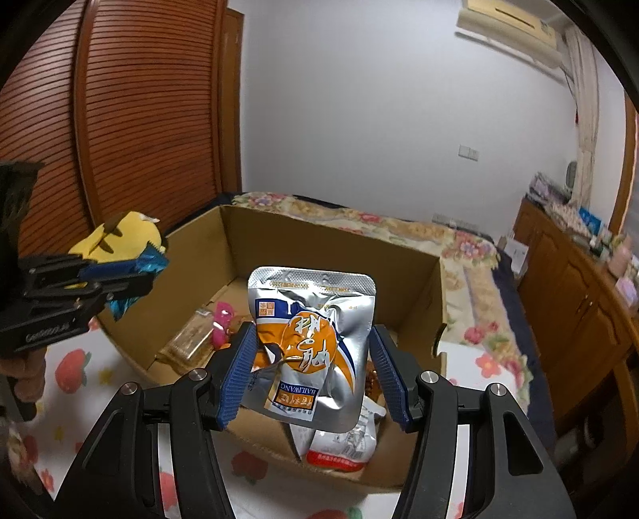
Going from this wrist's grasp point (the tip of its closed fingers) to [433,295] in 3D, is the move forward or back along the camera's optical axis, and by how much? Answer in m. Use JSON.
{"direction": "forward", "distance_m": 0.093}

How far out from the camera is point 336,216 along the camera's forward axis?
1.228 metres

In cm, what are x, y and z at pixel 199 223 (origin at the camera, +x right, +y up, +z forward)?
(-15.0, 5.4, 29.7)

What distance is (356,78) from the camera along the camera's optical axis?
1429 millimetres

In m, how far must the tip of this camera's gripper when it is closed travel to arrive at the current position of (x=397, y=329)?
0.227

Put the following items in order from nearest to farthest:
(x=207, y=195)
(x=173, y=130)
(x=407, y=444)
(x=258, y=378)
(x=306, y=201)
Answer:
1. (x=258, y=378)
2. (x=407, y=444)
3. (x=173, y=130)
4. (x=207, y=195)
5. (x=306, y=201)

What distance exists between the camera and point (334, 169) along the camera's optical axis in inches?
75.32

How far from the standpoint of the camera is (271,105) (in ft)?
5.740

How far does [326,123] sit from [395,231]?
3.795 ft

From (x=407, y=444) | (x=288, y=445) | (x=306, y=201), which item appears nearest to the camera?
(x=407, y=444)

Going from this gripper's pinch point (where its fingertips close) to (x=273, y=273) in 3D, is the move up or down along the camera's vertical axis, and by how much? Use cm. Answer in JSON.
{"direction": "up", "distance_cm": 3.2}

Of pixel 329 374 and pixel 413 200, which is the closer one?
pixel 329 374

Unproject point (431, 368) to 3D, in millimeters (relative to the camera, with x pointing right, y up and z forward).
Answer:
(87, -77, 155)

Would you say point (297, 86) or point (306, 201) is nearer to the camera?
point (306, 201)

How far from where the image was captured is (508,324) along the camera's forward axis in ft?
2.108

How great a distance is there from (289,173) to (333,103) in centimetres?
73.3

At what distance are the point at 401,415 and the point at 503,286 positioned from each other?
3.617 feet

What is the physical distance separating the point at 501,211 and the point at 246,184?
2354 millimetres

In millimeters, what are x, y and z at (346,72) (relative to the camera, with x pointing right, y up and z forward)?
(248, 1445, 1425)

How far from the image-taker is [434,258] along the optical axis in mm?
252

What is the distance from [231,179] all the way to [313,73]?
1173 mm

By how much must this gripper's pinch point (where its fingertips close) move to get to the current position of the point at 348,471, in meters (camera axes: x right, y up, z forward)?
(0.031, -0.154, 0.036)

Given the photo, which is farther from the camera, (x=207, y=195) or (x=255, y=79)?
(x=255, y=79)

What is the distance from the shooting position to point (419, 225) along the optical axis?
1.164 metres

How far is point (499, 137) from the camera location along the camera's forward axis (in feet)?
4.144

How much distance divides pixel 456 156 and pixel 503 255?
93.2 centimetres

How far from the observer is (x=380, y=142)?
5.469 feet
